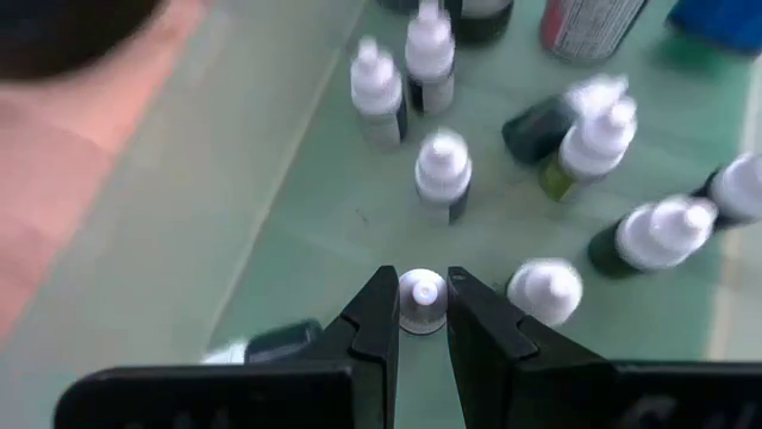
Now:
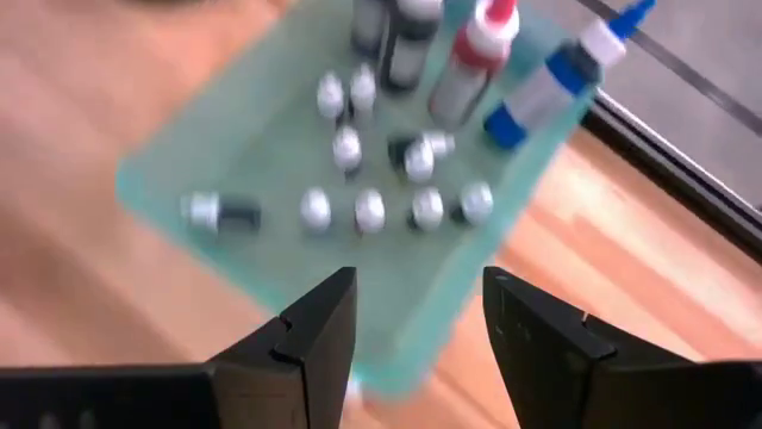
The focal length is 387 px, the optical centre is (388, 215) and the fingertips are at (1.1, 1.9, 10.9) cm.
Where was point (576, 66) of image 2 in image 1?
out of view
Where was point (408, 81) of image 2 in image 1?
[496, 10]
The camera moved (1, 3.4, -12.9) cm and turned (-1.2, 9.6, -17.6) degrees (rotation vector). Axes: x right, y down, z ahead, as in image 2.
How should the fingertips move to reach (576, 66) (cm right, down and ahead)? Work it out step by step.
Same point in image 1: out of view, so can't triangulate
Depth by eye ≈ 24.0 cm
Right of the camera ≈ 11.8 cm
Down from the camera ≈ -9.3 cm
Offset = (right, down, depth) - fingertips = (11.8, -9.3, 24.0) - (1.1, 1.9, 10.9) = (10.7, -11.2, 13.1) cm
Between the fingers? no
